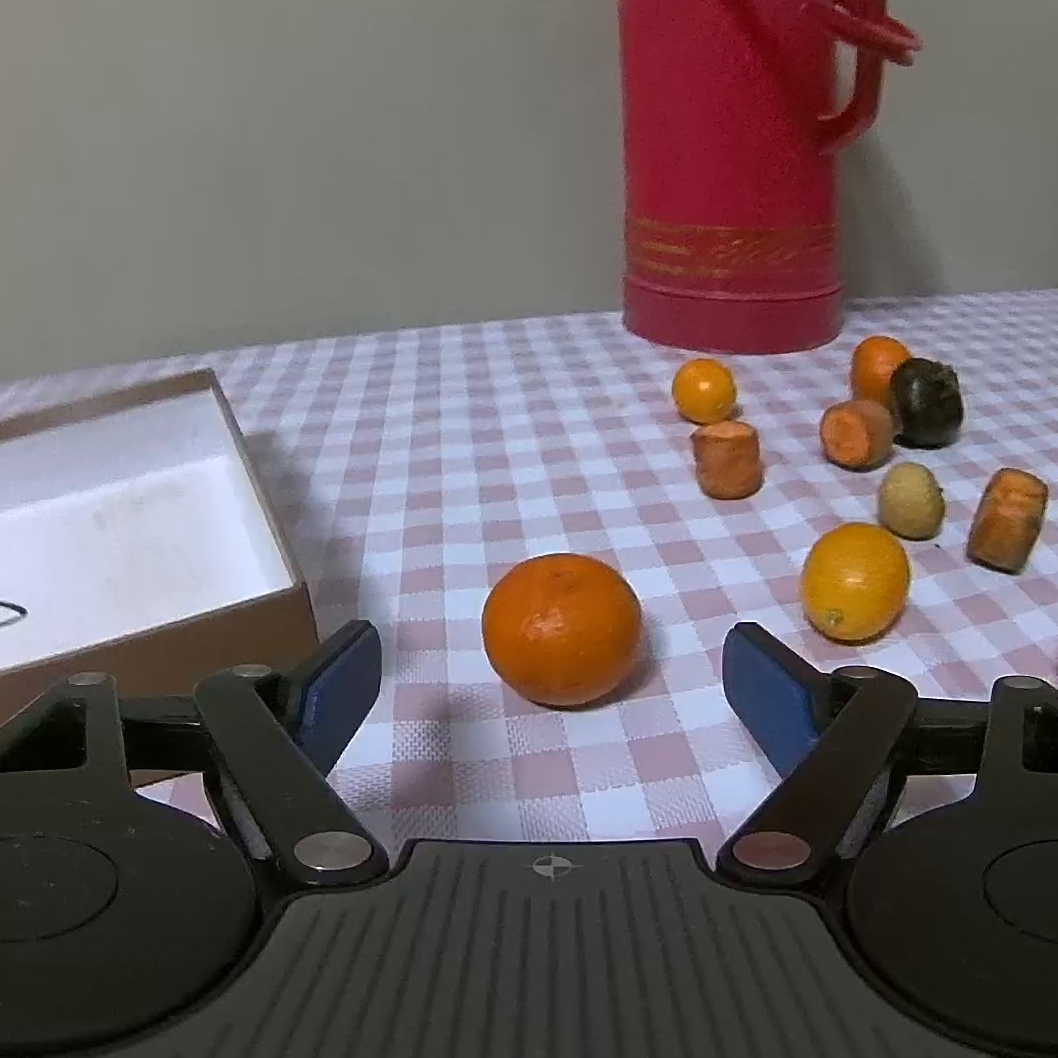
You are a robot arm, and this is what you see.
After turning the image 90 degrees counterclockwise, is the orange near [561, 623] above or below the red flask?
Below
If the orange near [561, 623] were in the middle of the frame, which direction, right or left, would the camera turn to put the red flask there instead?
Right
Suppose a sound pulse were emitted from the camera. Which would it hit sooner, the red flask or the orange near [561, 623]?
The orange
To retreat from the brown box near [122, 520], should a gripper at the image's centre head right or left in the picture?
Right
